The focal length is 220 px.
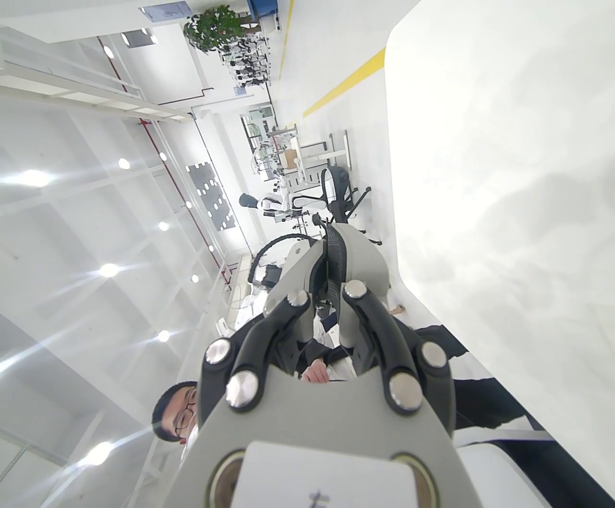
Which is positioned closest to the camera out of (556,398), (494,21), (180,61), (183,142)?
(494,21)

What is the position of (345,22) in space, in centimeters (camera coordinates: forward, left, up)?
(186.0, -16.7, 186.2)

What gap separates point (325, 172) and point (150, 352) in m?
4.53

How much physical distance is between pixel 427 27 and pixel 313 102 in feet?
12.16

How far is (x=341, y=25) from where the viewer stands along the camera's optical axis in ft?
6.35

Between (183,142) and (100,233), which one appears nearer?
(100,233)

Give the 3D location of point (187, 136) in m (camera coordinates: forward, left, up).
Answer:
(6.258, 4.050, 2.962)

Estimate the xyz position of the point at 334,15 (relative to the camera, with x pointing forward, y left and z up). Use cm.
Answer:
(201.2, -8.1, 208.2)

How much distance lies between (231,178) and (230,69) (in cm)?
272.8

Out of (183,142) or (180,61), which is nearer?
(180,61)

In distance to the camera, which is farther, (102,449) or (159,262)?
(159,262)

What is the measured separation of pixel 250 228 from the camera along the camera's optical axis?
6950 millimetres

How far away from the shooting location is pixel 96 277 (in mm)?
3464

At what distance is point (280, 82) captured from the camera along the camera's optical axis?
5742mm

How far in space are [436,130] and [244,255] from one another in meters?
7.46

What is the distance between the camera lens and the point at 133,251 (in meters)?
4.17

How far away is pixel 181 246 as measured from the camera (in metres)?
5.47

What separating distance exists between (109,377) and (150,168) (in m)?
4.52

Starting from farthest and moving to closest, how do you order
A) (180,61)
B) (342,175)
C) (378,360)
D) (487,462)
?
(180,61) → (342,175) → (487,462) → (378,360)

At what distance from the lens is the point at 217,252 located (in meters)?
6.84

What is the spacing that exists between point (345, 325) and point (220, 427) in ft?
0.17

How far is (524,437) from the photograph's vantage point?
48.7 centimetres

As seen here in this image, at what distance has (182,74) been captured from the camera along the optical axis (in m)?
5.55
